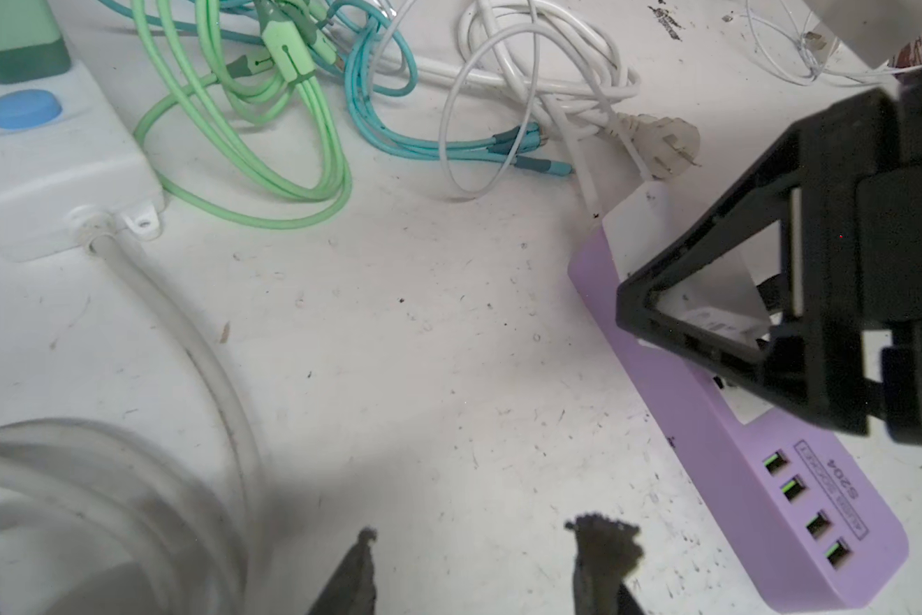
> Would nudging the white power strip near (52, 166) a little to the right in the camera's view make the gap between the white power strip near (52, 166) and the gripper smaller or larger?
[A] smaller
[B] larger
[A]
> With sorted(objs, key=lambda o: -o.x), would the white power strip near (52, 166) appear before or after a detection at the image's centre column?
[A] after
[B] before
[A]
